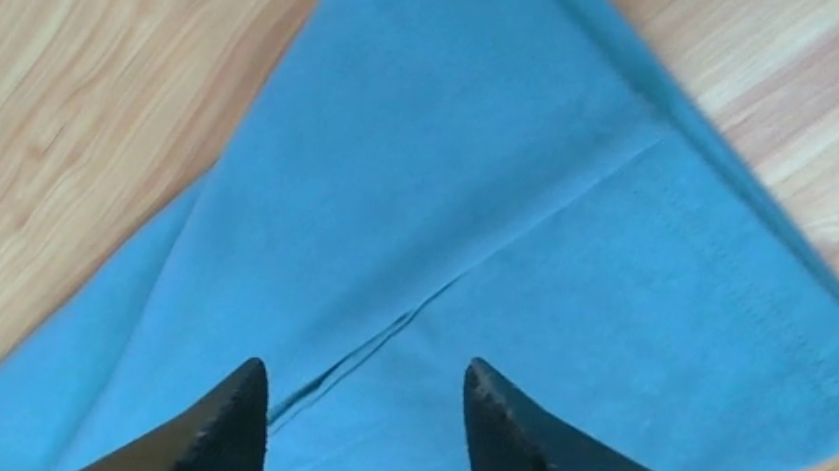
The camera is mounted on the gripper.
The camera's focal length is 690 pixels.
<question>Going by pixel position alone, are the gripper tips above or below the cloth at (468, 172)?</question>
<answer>Below</answer>
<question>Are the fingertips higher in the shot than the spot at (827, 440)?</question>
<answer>Yes</answer>
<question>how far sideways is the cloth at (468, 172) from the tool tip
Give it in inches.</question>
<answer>Right by 1.4 inches</answer>
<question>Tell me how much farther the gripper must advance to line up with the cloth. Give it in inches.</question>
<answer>Approx. 4.2 inches</answer>
